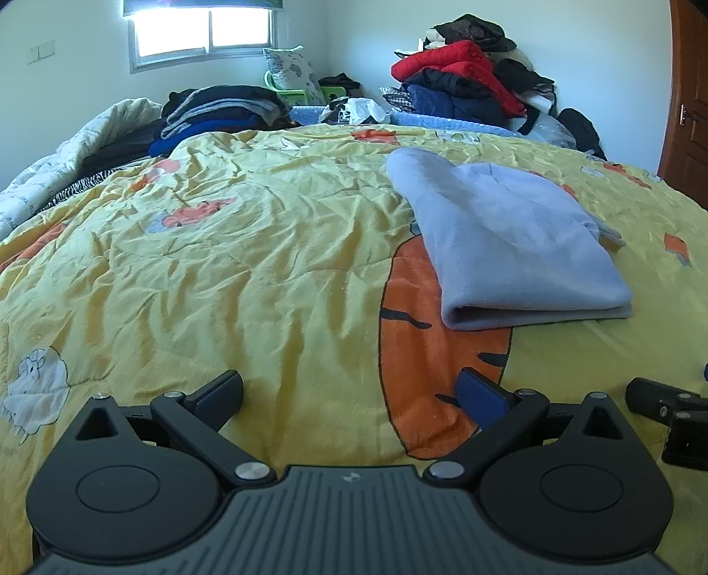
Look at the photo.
- Work out how far the spot at pixel (335, 205) is from the camera's viewpoint.
- roughly 29.7 centimetres
- So how far away from us is the spot at pixel (248, 293) in this picture?
- roughly 19.5 centimetres
- How far does the spot at pixel (378, 149) lie from the point of view of this shot?
- roughly 45.3 centimetres
